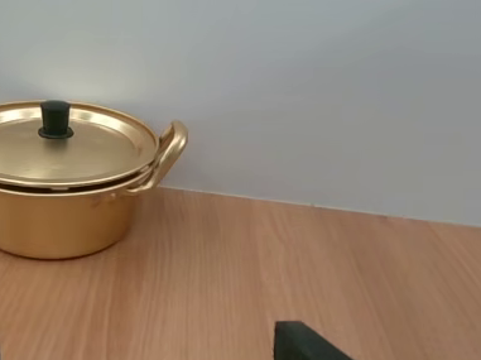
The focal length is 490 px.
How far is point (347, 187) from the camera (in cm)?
49.4
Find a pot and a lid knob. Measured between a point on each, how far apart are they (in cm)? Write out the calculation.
Pot: pixel (56, 174), depth ≈ 34.0 cm
Lid knob: pixel (56, 111), depth ≈ 37.2 cm
Difference across the image ≈ 5.2 cm
Depth difference = 37.2 − 34.0 = 3.2 cm
Straight-line distance = √(difference across the image² + depth difference²) = √(5.2² + 3.2²) = 6.1 cm
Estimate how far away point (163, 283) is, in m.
0.37
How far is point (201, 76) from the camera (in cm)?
44.8
